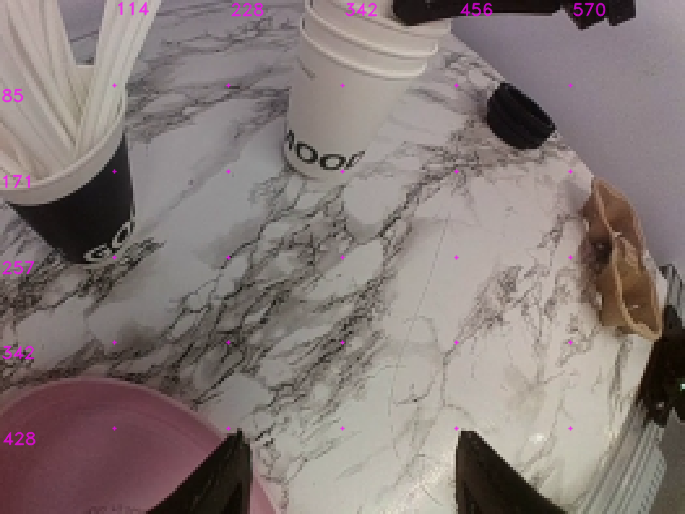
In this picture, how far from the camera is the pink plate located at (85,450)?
The pink plate located at (85,450) has a depth from the camera of 15.1cm.

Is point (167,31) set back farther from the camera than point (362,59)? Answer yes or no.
Yes

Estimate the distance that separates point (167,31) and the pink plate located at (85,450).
Measured in 3D, the distance from point (167,31) to the pink plate located at (85,450) is 42.3cm.

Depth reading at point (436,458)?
The camera is separated from point (436,458) by 21.8cm.

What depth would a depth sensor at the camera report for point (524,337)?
Point (524,337) lies at roughly 28.5cm from the camera.

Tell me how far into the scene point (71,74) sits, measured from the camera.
The distance between the lens and point (71,74) is 13.3cm.

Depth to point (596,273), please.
Point (596,273) sits 35.8cm from the camera.

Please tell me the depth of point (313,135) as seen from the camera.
The estimated depth of point (313,135) from the camera is 24.2cm.

